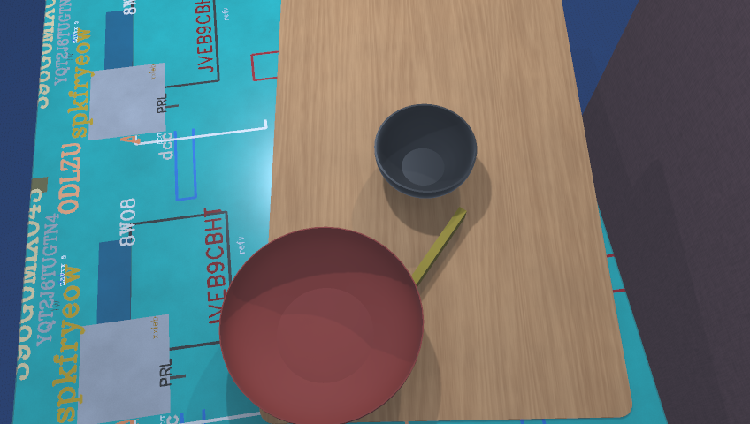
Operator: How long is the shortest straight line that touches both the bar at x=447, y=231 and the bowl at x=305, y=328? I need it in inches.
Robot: 0.5 inches
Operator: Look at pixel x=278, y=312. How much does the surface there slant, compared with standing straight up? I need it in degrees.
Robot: 68°
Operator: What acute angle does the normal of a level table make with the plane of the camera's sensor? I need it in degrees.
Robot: 65°
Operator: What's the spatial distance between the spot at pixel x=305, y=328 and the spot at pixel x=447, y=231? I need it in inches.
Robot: 6.1 inches
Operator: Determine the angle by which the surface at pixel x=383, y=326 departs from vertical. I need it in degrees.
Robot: 67°
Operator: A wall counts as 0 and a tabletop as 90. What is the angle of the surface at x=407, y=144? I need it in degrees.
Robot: 57°
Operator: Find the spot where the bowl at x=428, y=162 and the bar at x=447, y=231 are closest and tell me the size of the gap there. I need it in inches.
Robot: 0.6 inches
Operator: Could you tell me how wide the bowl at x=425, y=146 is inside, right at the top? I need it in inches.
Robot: 3.6 inches
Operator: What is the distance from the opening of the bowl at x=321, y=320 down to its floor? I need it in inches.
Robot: 1.7 inches
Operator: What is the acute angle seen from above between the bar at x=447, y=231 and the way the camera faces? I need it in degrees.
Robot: 34°
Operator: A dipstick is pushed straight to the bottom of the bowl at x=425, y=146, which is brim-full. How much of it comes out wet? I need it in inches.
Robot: 1.5 inches
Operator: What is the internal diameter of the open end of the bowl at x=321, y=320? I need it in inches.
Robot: 6.5 inches
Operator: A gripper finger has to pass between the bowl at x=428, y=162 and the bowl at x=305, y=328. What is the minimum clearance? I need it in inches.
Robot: 2.4 inches
